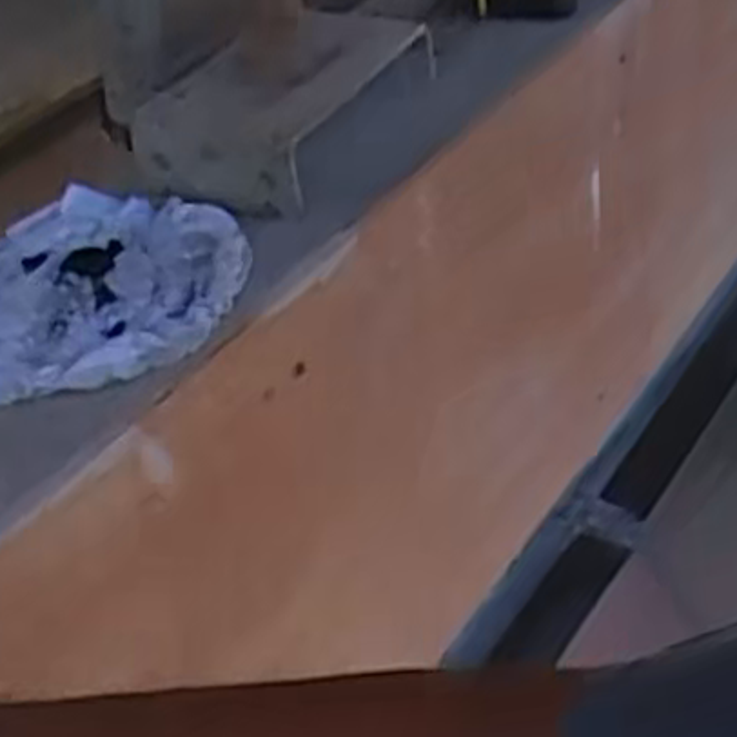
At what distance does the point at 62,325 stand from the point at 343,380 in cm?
15.7

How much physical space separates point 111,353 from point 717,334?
2.519ft

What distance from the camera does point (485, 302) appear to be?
84.6 cm

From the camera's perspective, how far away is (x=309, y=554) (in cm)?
76.6

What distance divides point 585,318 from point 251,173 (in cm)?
39.2

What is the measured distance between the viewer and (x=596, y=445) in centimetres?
106.9

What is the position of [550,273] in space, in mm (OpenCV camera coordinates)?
(130, -68, 936)

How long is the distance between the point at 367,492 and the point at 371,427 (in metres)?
0.05

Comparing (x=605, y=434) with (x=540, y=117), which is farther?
(x=605, y=434)

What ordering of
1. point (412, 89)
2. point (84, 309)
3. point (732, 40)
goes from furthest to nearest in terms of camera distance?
point (732, 40) > point (412, 89) > point (84, 309)

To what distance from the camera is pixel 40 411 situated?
573 millimetres

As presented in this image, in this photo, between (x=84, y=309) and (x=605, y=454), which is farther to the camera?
(x=605, y=454)

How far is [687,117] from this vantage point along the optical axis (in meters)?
1.08

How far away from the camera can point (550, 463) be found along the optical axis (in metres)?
0.99

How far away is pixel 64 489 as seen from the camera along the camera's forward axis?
53.3 centimetres

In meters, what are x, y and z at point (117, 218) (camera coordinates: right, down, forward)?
(-0.125, -0.074, 0.676)

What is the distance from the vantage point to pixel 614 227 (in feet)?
3.33

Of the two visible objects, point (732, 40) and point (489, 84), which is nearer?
point (489, 84)

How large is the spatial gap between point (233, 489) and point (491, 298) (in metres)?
0.25

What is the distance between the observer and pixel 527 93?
796 mm

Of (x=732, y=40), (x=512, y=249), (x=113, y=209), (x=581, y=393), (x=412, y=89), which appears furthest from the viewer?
(x=732, y=40)

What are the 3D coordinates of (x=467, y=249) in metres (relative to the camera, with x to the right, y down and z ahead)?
(0.060, -0.072, 0.800)

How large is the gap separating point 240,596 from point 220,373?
20.4 centimetres
